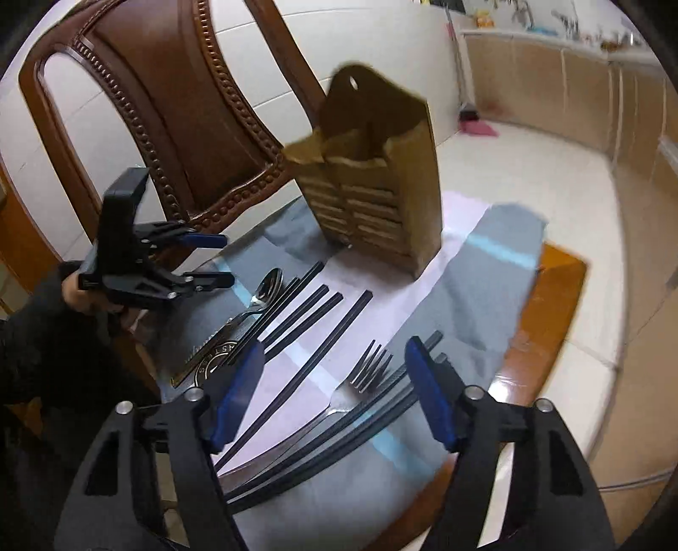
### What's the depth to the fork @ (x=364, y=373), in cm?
about 19.7 cm

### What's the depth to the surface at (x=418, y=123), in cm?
about 18.0 cm

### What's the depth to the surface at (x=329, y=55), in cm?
about 71.2 cm

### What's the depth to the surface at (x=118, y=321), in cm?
about 22.1 cm

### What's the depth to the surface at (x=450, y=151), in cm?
about 131.5 cm

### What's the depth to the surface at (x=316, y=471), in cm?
about 14.7 cm

